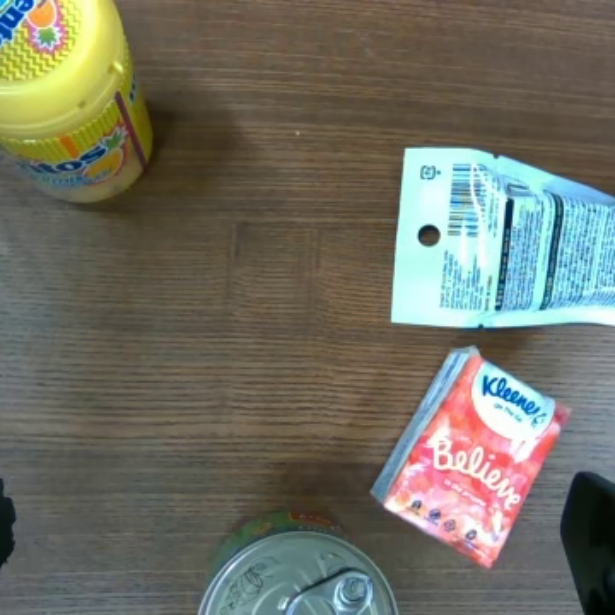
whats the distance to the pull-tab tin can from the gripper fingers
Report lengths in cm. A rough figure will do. 13 cm
